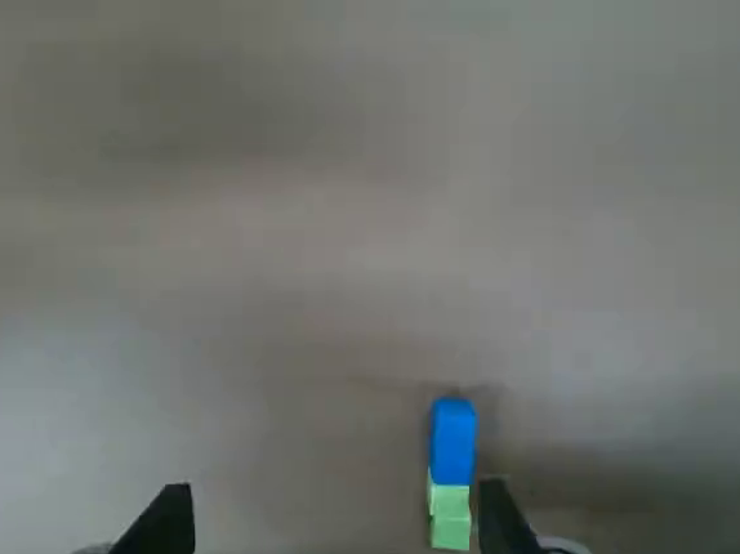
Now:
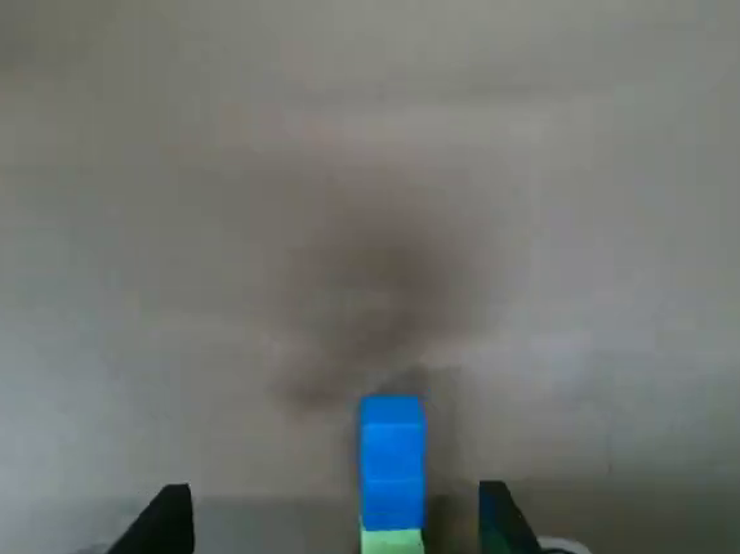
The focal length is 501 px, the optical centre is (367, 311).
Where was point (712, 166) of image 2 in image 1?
[657, 260]
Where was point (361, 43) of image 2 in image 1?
[448, 184]
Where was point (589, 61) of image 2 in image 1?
[582, 197]
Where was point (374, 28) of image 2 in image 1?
[456, 176]
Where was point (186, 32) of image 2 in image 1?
[347, 175]
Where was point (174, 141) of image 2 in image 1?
[333, 235]
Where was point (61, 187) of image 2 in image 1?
[263, 260]
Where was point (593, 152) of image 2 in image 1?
[584, 249]
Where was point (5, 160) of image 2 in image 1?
[232, 243]
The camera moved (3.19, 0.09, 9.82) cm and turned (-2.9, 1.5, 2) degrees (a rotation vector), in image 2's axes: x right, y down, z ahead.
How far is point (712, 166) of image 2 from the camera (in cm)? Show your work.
Same point in image 1: (657, 260)
Lens distortion: small
With the camera's turn undone = (657, 260) rotated by (2.9, -1.5, -2) degrees = (639, 225)
Shift in x = 639 - 712 = -73 px
Pixels from centre = 639 - 367 = 272 px
Depth = (focal length * move right - pixels from centre * move ahead) / shift = (501 * 3.19 - 272 * 9.82) / (-73) = (1598.19 - 2671.04) / (-73) = -1072.85 / (-73) = 14.7 cm
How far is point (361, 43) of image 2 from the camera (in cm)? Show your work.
Same point in image 1: (448, 184)
Lens distortion: small
With the camera's turn undone = (448, 184) rotated by (2.9, -1.5, -2) degrees = (431, 155)
Shift in y = 155 - 43 = 112 px
Pixels from centre = 155 - 311 = -156 px
Depth = (focal length * move down - pixels from centre * move ahead) / shift = (501 * 0.09 - (-156) * 9.82) / 112 = (45.09 - (-1531.92)) / 112 = 1577.01 / 112 = 14.1 cm
